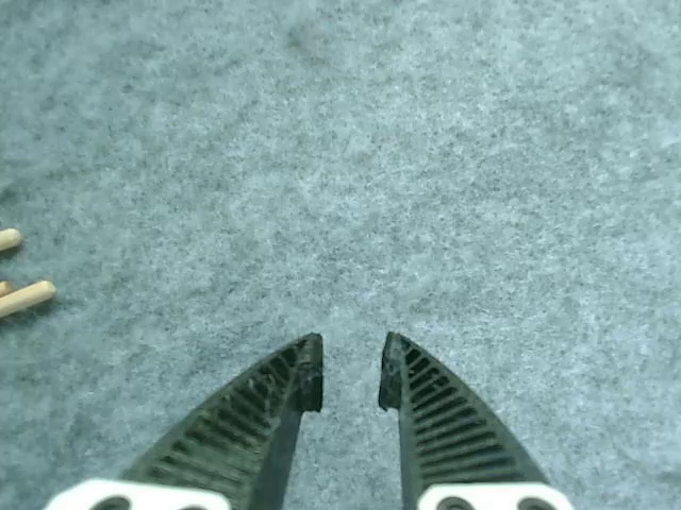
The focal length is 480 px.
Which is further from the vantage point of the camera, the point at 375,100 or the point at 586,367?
the point at 375,100

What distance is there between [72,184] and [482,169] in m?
0.135

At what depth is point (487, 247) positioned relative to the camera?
0.155 meters

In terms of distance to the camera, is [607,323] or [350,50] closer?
[607,323]

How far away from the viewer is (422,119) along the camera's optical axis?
0.166 metres

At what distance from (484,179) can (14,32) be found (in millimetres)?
174

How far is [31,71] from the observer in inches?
6.55

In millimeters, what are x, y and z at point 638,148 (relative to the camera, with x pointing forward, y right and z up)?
(165, 98, 37)

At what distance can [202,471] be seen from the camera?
75 mm

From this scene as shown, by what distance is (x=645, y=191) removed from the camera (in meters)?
0.161

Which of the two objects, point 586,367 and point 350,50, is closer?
point 586,367

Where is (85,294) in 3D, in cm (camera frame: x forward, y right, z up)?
(14.8, -8.2, -1.2)

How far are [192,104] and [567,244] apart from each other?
0.134 metres

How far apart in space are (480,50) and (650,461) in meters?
0.144

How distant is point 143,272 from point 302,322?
5.2 centimetres

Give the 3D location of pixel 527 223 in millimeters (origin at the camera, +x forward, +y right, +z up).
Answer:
(158, 57, 10)

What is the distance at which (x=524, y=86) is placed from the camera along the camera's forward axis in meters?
0.170

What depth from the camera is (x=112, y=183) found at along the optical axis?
157 mm

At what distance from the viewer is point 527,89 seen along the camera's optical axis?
169mm

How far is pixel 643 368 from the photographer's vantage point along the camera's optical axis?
0.147m
